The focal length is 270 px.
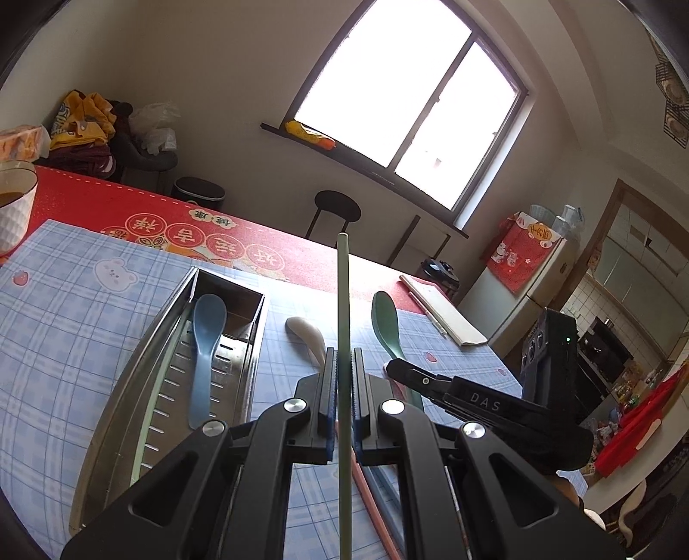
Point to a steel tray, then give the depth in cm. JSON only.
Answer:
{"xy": [172, 366], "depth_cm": 19.1}

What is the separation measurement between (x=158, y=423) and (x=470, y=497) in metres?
0.20

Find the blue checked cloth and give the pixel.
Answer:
[78,302]

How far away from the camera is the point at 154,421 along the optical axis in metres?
0.14

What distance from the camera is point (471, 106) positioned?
53.27 inches

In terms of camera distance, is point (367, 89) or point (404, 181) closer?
point (367, 89)

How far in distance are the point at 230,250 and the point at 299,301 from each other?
14.6 cm

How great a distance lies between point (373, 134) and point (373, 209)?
44.3cm

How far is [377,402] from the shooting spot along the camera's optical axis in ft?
0.27

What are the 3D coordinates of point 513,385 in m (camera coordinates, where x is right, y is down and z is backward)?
(0.409, 0.237, -0.508)

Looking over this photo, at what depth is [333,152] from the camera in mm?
1159

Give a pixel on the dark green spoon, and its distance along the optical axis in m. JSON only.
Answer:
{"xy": [388, 323], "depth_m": 0.250}

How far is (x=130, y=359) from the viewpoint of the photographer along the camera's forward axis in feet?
0.44

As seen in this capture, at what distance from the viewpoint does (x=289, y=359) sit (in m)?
0.28

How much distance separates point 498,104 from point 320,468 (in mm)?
2275

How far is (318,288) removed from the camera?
1.465ft

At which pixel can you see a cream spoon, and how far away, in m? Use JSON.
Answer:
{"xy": [308, 336], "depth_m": 0.307}

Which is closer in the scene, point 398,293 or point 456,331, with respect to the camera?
point 456,331

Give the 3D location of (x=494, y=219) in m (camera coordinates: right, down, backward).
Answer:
(1.179, -0.524, -1.774)

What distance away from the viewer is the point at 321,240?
138.1 cm

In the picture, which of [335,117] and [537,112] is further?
[537,112]

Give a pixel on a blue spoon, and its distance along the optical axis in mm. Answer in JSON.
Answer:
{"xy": [206, 345], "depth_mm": 214}

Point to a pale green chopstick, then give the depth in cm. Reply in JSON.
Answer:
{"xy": [343, 323], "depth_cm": 11.5}
